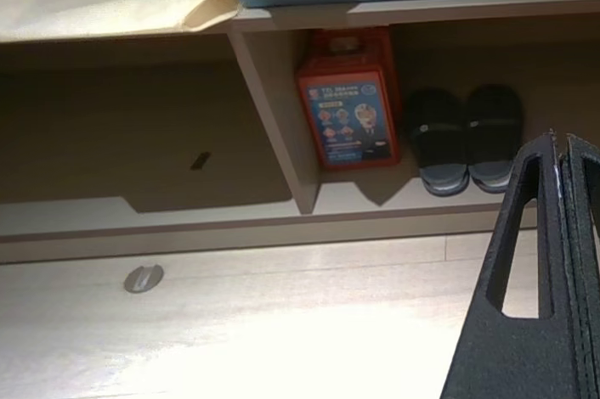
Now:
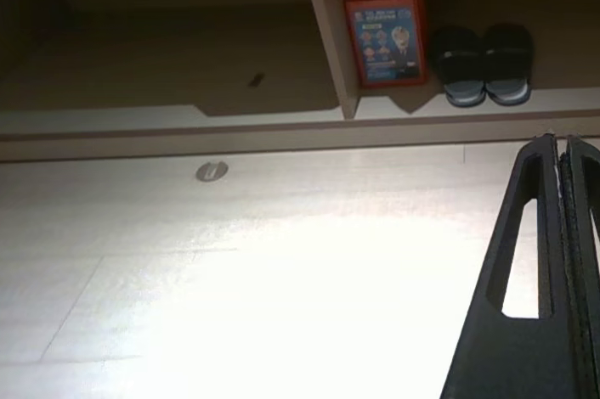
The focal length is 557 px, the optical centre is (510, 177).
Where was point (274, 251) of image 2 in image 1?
[211, 393]
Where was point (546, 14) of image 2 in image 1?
[539, 68]
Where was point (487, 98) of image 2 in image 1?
[471, 184]
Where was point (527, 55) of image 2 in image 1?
[517, 127]
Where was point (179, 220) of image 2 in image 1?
[99, 349]
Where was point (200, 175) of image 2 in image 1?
[129, 284]
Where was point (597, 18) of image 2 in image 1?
[596, 72]
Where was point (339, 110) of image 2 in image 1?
[294, 204]
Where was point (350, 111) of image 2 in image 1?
[307, 204]
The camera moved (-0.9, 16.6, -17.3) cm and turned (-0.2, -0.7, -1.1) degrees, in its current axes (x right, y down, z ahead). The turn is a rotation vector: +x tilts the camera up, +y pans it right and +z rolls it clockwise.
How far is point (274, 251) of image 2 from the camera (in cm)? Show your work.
Match in image 1: (211, 393)
Lens distortion: small
Without the rotation = (211, 393) rotated by (0.2, 0.7, 1.1) degrees = (216, 384)
Parallax in y = 384 - 251 = 133 px
Pixels from centre = 384 - 177 = 207 px
Depth = (focal length * move down - pixels from centre * move ahead) / parallax = (557 * 16.6 - 207 * (-17.3)) / 133 = (9246.2 - (-3581.1)) / 133 = 12827.3 / 133 = 96.4 cm
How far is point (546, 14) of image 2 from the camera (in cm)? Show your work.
Match in image 1: (539, 68)
Lens distortion: small
Without the rotation = (539, 68) rotated by (0.2, 0.7, 1.1) degrees = (548, 67)
Parallax in y = 67 - 14 = 53 px
Pixels from centre = 67 - 177 = -110 px
Depth = (focal length * move down - pixels from centre * move ahead) / parallax = (557 * 16.6 - (-110) * (-17.3)) / 53 = (9246.2 - 1903) / 53 = 7343.2 / 53 = 138.6 cm
